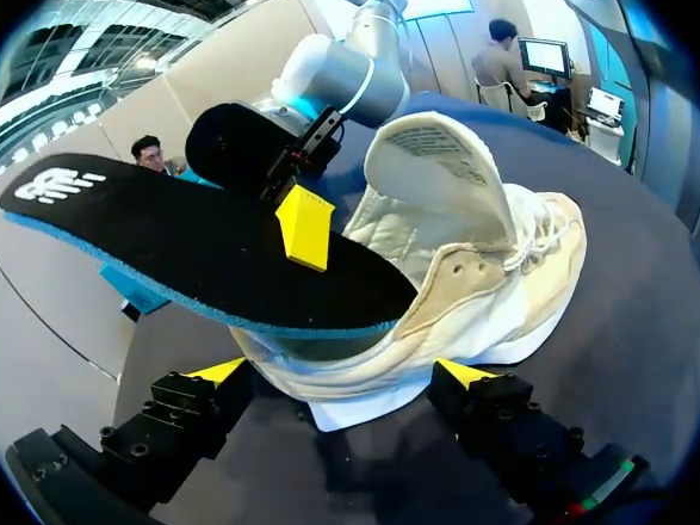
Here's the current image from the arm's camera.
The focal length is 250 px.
- Measure how far the surface at (285, 417) and the surface at (217, 125) are from each other. No need to be exact. Tell me briefly.
- Best guess: 237 millimetres.
- distance camera the surface at (318, 249)
No need to be exact. Tell me briefly.
- Maybe 114 millimetres.
- Find which of the surface at (273, 252) and the surface at (285, 417) lies farther from the camera. Answer in a sentence.
- The surface at (285, 417) sits farther back.
- Estimate depth: the surface at (217, 125). No need to be exact. Tell me briefly.
- Depth: 146 millimetres.
